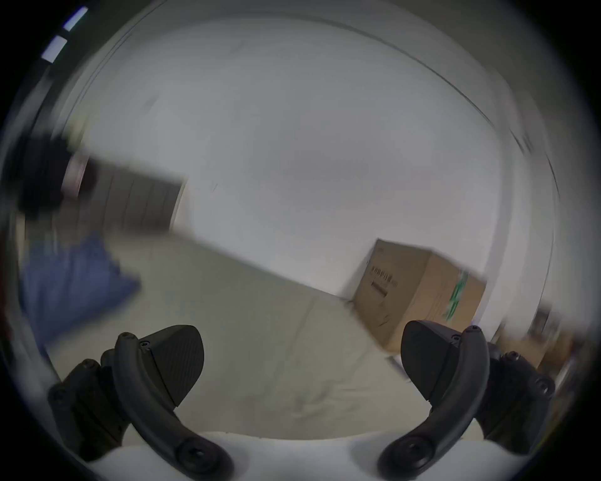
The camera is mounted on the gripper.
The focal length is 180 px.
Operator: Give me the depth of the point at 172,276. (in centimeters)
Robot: 63.1 centimeters from the camera.
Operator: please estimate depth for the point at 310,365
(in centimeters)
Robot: It's roughly 43.9 centimeters from the lens.
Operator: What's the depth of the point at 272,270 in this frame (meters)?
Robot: The point at 272,270 sits about 1.217 meters away.
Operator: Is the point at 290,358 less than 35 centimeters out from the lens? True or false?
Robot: false
